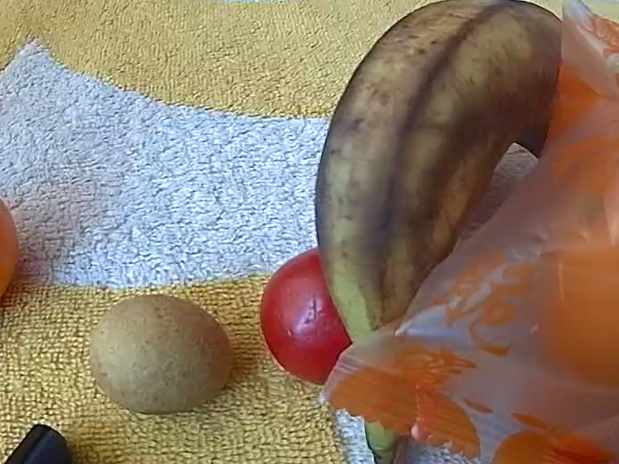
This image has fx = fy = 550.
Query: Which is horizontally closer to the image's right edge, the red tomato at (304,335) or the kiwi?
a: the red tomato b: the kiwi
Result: a
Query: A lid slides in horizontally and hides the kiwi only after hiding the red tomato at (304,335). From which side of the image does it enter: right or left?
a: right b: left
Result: a
